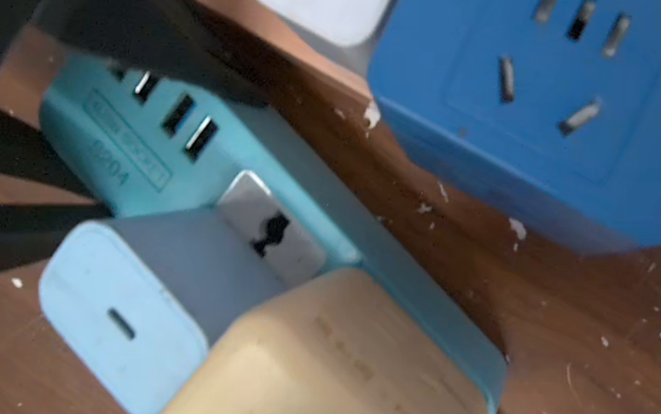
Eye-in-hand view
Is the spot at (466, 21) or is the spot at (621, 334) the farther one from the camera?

The spot at (621, 334).

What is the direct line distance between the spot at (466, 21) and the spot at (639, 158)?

1.5 inches.

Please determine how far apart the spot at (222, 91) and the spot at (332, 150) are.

2.0 inches.

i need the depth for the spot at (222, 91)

6.7 inches.

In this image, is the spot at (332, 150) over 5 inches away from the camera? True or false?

True.

